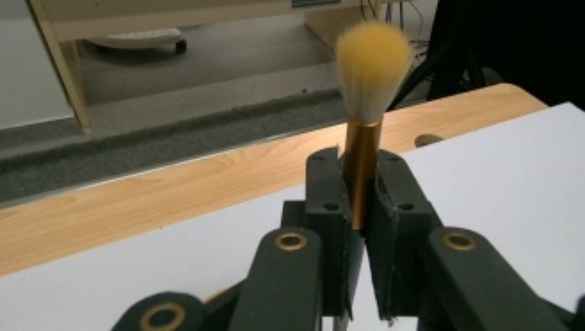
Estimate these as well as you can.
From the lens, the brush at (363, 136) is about 9 cm away.
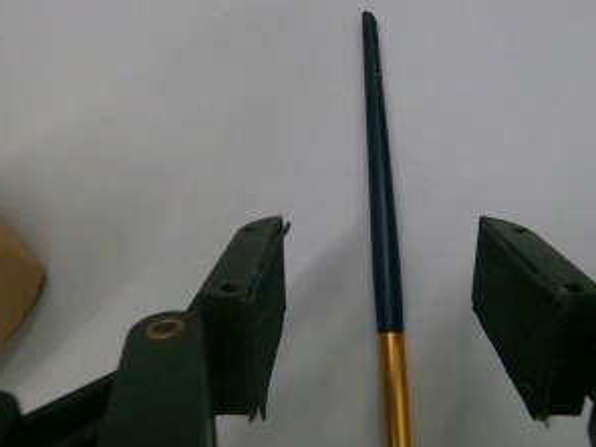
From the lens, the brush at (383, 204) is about 13 cm away.
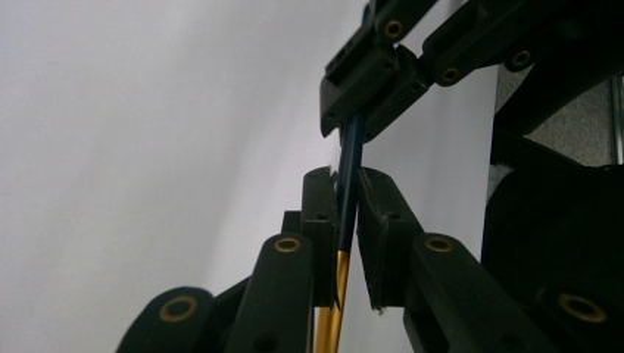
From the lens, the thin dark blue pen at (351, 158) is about 10 cm away.
